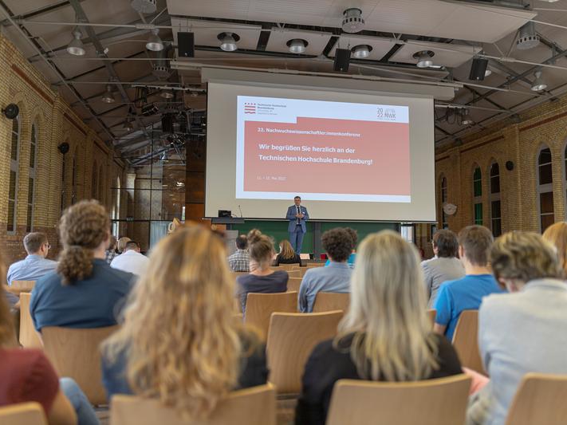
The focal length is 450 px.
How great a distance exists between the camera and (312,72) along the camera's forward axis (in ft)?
32.5

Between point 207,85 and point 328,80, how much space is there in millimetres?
2675

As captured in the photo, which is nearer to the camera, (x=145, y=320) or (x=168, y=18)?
(x=145, y=320)

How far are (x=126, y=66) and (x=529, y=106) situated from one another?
11.1 metres

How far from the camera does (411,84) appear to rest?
1025 centimetres

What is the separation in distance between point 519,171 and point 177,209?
1210 centimetres

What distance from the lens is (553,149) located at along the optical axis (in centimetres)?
1224

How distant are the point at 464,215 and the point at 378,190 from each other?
310 inches

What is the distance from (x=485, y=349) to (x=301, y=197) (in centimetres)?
790

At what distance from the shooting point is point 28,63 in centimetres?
928

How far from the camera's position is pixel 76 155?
536 inches

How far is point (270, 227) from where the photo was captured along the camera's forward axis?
32.6ft

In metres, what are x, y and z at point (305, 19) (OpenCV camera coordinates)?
(0.40, -3.54, 8.22)

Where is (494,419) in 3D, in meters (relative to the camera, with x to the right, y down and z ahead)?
(0.66, 0.65, 1.39)

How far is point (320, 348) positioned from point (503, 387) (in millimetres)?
585

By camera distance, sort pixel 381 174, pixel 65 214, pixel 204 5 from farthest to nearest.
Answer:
pixel 381 174 > pixel 204 5 > pixel 65 214

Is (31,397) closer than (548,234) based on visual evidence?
Yes

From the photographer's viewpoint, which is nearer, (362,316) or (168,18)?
(362,316)

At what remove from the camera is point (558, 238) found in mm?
2553

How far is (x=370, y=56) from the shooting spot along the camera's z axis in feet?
33.0

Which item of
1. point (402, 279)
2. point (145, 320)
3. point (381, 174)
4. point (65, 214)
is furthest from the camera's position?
point (381, 174)

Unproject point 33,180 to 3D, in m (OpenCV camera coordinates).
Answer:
(-5.87, -0.75, 10.57)

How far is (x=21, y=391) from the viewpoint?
107 cm
